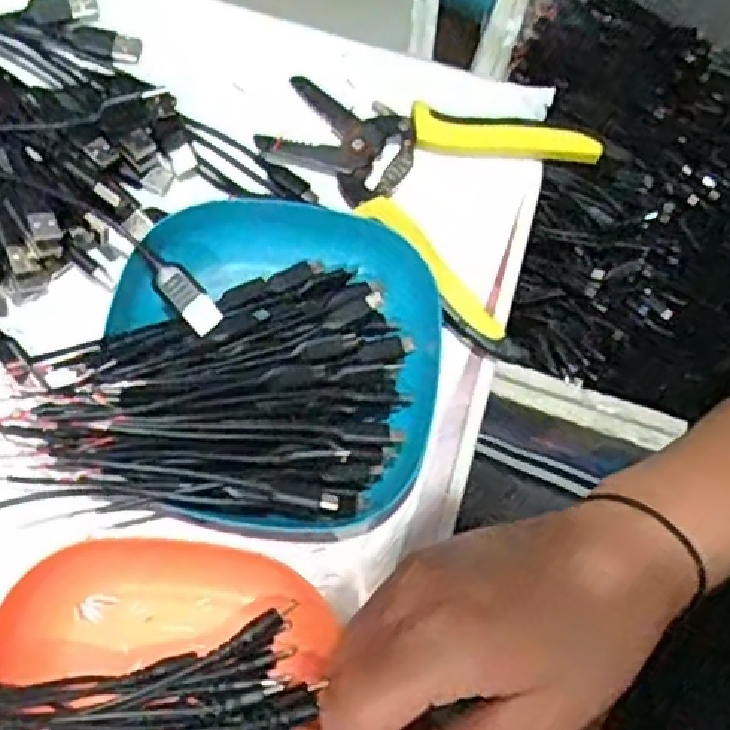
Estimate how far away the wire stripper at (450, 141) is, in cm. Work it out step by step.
Edges: (256, 135), (602, 155)
True span ≈ 16.3 cm
Span in the image = sqrt((602 - 256)^2 + (155 - 135)^2) = 347 px
Focal length ≈ 880 px
Depth = focal length * true span / span in the image = 880 * 16.3 / 347 = 41.3 cm
